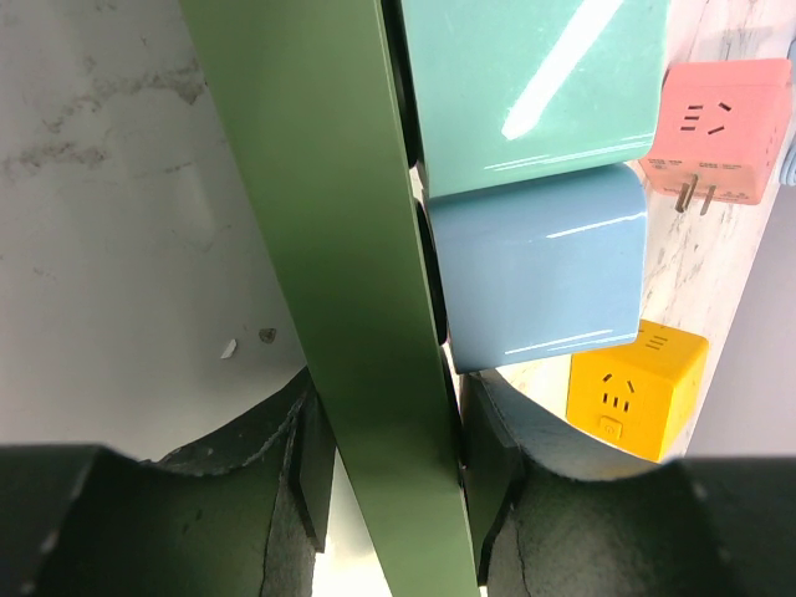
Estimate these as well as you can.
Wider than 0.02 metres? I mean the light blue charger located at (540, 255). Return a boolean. true
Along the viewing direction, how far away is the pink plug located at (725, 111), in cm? The depth is 26.9 centimetres.
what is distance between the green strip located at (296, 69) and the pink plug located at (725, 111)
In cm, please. Roughly 28.4 centimetres.
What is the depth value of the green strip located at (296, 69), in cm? Somewhere near 7.4 centimetres.
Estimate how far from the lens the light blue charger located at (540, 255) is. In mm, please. It's roughly 97 millimetres from the lens.
